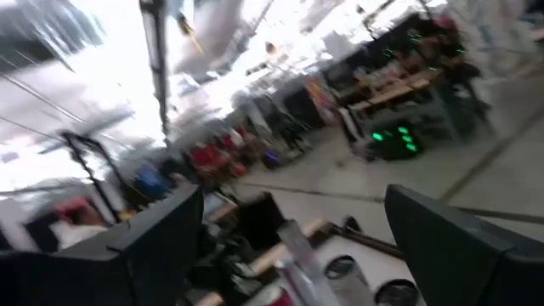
### fingers -> the can at <344, 275>: lateral, vertical, depth?
right by 0.101 m, down by 0.263 m, forward by 0.229 m

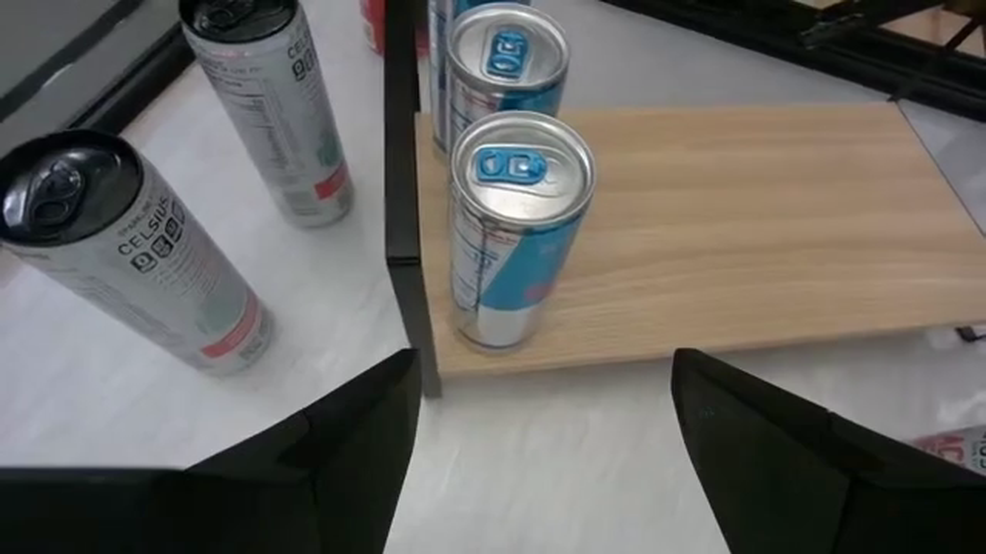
### fingers -> the blue-and-silver can at <521, 166>: lateral, vertical, depth?
left by 0.002 m, up by 0.033 m, forward by 0.085 m

